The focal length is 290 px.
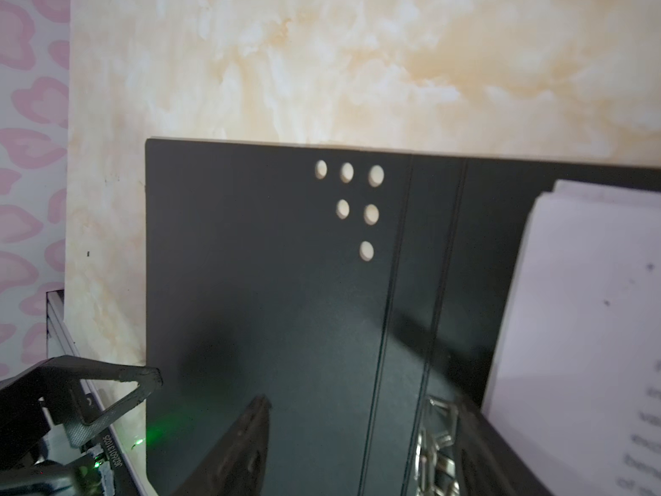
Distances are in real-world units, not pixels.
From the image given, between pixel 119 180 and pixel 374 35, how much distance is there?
0.283 meters

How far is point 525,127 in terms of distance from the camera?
83 mm

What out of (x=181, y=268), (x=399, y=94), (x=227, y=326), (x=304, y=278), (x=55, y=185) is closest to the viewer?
(x=399, y=94)

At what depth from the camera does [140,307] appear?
283 mm

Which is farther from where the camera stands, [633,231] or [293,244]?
[293,244]

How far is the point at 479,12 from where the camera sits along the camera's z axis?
0.089m

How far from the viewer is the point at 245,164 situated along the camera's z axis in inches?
6.64

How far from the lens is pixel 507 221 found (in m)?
0.086

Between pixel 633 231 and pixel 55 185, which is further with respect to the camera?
pixel 55 185

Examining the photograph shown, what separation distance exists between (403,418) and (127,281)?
0.292m

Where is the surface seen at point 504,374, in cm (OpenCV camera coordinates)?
(5.6, 3.8, 8.7)

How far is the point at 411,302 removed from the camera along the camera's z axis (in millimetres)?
108

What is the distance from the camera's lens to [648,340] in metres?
0.065

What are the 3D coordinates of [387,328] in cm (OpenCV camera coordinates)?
(2.4, 3.1, 11.6)

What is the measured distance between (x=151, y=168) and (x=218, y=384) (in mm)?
167

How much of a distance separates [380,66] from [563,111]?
0.219ft

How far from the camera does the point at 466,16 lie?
0.092 m

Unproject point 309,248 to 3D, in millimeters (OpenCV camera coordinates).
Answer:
(-9, 0, 142)

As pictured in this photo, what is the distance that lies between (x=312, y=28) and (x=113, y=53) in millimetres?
247

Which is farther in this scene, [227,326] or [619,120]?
[227,326]

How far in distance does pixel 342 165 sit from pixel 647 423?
12.4cm

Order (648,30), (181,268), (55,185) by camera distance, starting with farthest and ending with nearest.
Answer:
1. (55,185)
2. (181,268)
3. (648,30)

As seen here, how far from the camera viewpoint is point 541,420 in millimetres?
81
